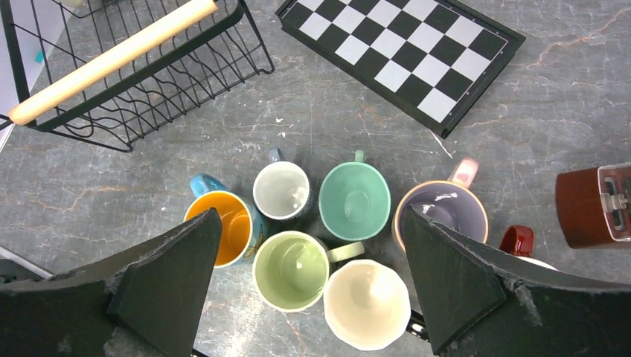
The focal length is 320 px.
Suppose this picture is shown in a mirrored, selfie-style preview. Does the white cup at x=281, y=190 appear on the right or left side of the red cup at x=518, y=241?
a: right b: left
-> a
A gripper heading camera-right to come level with the green cup at x=353, y=202 halts here. Which error is this, stopped short or overshot?
a: overshot b: stopped short
-> b
To give the white cup at x=281, y=190 more sideways clearance from the red cup at x=518, y=241, which way should the white cup at x=281, y=190 be slid in the image, right or left?
a: right b: left
-> b
